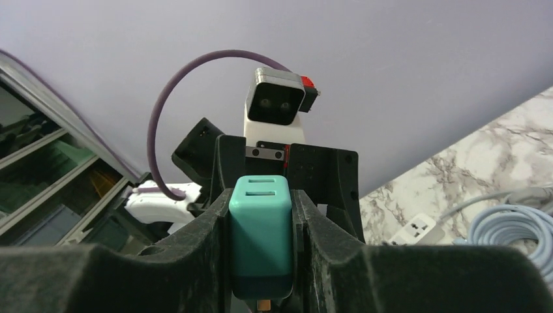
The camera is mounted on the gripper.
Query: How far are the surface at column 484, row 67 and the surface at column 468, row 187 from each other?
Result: 27.1 cm
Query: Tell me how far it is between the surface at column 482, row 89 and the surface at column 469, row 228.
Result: 36.7 cm
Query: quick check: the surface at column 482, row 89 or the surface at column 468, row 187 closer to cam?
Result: the surface at column 468, row 187
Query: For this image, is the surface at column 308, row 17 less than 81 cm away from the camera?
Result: yes
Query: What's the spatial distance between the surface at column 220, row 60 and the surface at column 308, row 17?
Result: 21.2 cm
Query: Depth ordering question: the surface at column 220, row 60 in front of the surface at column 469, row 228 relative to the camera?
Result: no
